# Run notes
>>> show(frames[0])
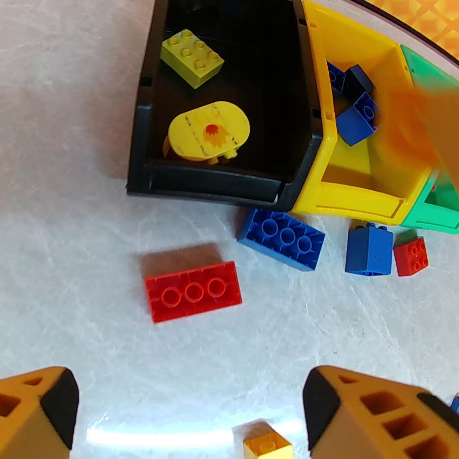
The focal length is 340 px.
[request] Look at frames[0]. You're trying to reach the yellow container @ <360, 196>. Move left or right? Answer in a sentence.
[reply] The answer is right.
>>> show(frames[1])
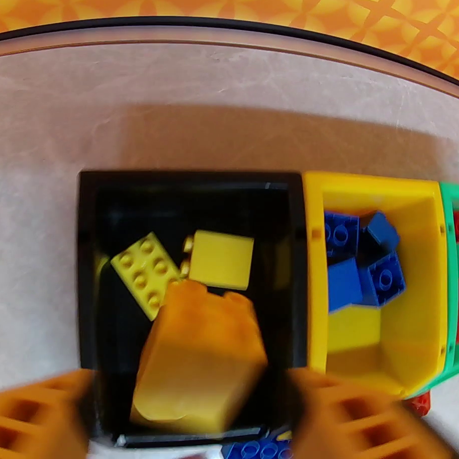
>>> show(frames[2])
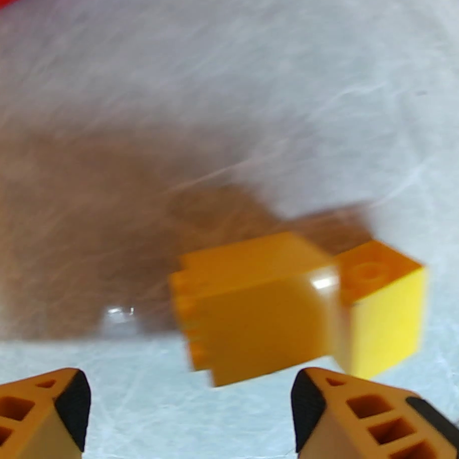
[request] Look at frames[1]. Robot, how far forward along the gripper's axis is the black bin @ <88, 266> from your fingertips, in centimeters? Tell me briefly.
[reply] Approximately 7.2 centimeters.
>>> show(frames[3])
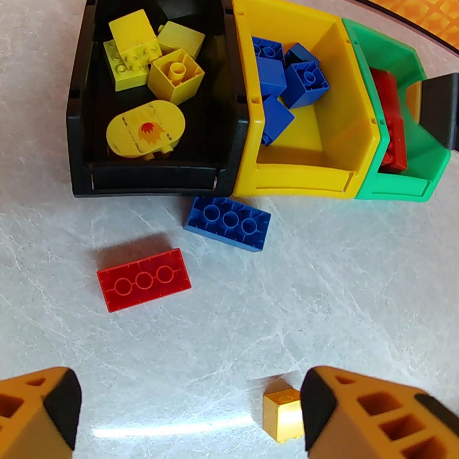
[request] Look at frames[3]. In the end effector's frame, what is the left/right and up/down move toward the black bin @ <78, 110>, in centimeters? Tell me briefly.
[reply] About 5.4 centimeters left and 5.0 centimeters up.
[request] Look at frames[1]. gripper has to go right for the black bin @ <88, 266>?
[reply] No
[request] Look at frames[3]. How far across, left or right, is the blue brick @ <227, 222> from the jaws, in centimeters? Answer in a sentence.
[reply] It comes to 4.9 centimeters right.
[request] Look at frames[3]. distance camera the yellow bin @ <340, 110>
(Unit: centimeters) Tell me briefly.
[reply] Depth: 28.1 centimeters.
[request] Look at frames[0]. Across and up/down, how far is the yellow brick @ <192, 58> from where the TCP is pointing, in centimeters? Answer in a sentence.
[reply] Correction is 2.4 centimeters right and 7.9 centimeters up.
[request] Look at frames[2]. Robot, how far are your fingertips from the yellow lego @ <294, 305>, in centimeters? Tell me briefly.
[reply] 4.2 centimeters from the fingertips.
